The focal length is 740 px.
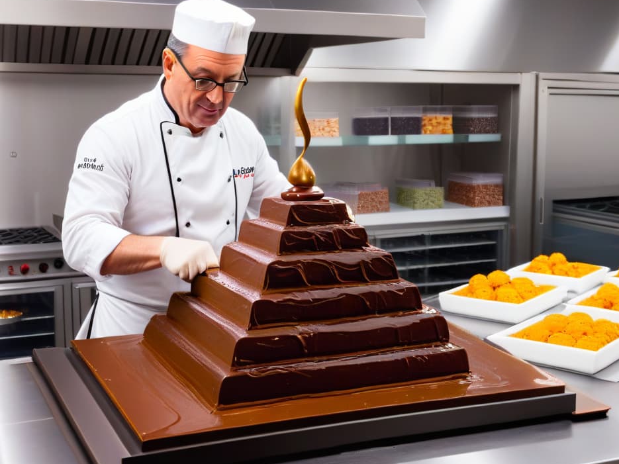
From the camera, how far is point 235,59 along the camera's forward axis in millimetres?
1839

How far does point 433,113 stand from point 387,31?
1.09 meters

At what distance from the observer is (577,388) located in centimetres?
153

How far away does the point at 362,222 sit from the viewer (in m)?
3.75

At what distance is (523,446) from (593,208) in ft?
10.8

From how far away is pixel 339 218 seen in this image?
1.35 m

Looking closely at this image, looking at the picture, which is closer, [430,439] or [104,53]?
[430,439]

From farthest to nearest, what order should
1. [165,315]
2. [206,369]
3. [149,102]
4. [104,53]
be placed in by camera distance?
[104,53]
[149,102]
[165,315]
[206,369]

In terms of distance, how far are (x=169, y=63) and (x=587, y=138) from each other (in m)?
3.26

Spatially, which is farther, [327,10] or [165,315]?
[327,10]

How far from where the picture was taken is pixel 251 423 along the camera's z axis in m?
1.11

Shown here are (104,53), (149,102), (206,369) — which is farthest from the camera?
(104,53)

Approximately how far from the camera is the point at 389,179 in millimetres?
4373

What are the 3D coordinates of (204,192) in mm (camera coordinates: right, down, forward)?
(-302, -115, 2131)

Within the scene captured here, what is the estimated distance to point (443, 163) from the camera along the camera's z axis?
14.9ft

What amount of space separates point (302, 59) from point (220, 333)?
253cm

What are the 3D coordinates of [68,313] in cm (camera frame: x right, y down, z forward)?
(-101, 34, 310)

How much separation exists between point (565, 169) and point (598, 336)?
2945mm

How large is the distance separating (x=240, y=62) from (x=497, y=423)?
1081mm

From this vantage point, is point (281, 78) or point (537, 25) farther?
point (537, 25)

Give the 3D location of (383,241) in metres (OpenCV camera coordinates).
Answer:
(0.39, 0.05, 3.88)

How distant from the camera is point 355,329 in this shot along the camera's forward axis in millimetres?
1254

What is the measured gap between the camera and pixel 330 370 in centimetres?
122
